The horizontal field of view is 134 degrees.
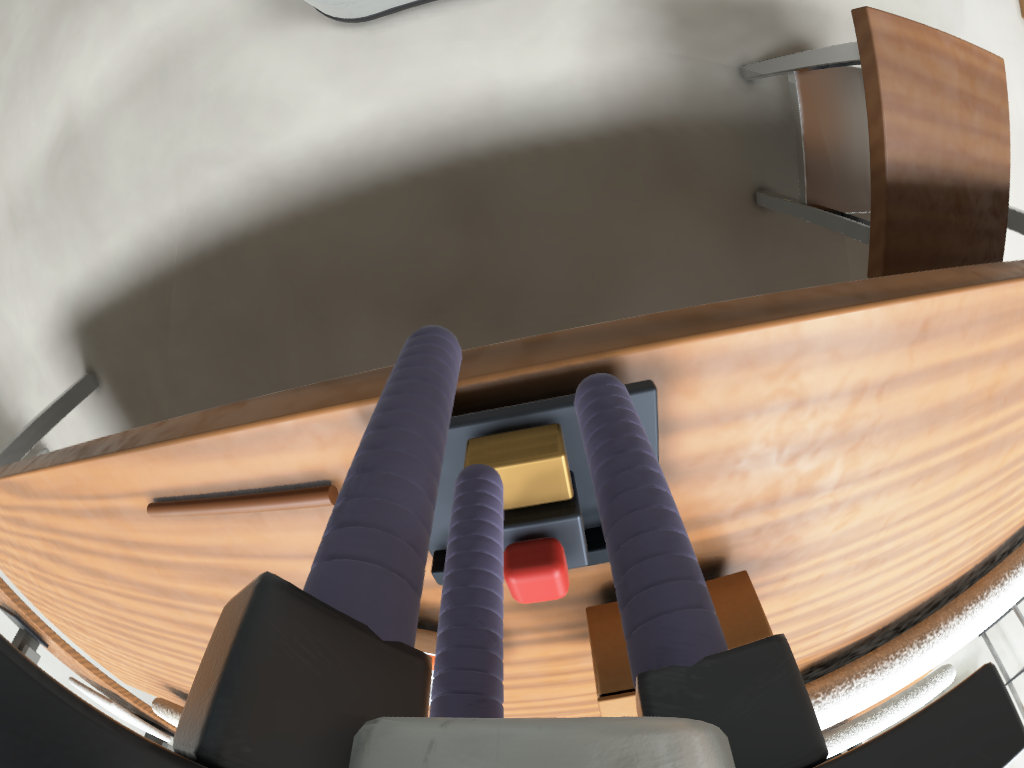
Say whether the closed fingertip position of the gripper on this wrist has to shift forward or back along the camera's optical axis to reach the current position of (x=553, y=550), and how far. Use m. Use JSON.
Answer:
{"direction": "forward", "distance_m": 0.080}

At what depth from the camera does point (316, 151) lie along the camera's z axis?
2.795 ft

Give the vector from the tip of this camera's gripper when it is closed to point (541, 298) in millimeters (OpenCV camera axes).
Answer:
(74, -215, 910)

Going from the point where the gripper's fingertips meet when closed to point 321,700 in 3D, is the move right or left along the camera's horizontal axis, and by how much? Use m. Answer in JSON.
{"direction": "left", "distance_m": 0.017}

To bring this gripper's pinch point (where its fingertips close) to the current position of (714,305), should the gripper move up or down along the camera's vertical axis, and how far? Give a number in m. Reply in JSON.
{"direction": "up", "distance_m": 0.062}

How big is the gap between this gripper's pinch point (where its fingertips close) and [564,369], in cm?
12.9

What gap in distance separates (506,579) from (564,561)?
0.03 meters

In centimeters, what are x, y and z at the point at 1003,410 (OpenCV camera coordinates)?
(61.5, 3.3, 29.6)

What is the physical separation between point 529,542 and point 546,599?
0.04m

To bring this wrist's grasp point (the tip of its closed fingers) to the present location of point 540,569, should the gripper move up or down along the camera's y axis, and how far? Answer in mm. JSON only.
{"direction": "down", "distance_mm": 89}

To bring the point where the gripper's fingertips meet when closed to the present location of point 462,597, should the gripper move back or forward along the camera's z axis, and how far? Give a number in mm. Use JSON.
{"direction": "back", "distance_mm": 40}

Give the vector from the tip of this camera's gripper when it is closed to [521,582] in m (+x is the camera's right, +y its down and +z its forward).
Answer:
(0.007, 0.097, 0.072)

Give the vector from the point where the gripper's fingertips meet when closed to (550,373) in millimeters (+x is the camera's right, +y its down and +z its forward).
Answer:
(26, -13, 125)

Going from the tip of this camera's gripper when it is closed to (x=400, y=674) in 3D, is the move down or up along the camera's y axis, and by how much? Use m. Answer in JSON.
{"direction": "down", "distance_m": 0.028}

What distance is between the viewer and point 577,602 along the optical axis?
39.6 cm

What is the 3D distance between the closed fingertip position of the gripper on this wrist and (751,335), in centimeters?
19.7

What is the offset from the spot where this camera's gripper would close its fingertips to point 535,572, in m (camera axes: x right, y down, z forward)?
(0.015, 0.091, 0.072)

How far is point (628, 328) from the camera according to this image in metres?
0.28

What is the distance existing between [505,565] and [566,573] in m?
0.03

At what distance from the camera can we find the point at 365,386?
11.54 inches
